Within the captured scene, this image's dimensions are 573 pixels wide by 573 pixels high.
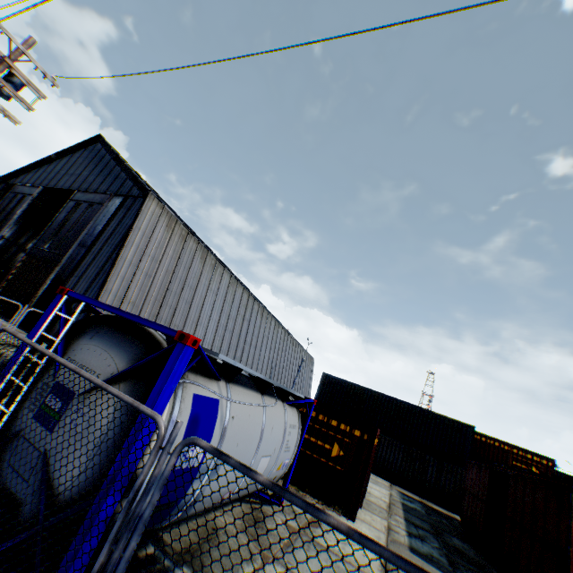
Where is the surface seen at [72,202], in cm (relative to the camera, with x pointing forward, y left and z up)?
(2228, 1661, 651)

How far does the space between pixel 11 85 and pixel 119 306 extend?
11.0 meters

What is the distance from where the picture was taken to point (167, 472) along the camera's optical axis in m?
2.51

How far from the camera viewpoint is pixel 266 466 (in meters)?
6.70

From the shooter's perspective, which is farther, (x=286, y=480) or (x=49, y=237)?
(x=49, y=237)

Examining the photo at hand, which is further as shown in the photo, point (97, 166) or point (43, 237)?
point (97, 166)

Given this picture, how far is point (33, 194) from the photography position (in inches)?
988

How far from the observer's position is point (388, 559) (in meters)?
1.82

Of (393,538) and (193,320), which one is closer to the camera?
(393,538)

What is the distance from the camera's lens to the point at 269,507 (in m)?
7.78

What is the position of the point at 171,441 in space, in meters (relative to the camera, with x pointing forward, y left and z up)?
(2.62, 1.05, -1.42)

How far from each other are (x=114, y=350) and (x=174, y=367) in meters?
1.21

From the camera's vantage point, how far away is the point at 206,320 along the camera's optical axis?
25.1 m

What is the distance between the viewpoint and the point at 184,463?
13.0 feet

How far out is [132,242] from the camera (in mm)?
18000

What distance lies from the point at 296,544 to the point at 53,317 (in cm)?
682

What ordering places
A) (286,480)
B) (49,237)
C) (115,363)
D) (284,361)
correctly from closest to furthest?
1. (115,363)
2. (286,480)
3. (49,237)
4. (284,361)

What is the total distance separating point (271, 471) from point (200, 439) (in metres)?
5.68

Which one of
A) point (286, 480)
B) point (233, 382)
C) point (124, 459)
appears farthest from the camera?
point (286, 480)

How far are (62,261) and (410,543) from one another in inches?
928

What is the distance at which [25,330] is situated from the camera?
16609mm

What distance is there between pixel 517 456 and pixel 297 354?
102ft

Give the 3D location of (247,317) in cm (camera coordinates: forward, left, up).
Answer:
(3216, 437, -347)
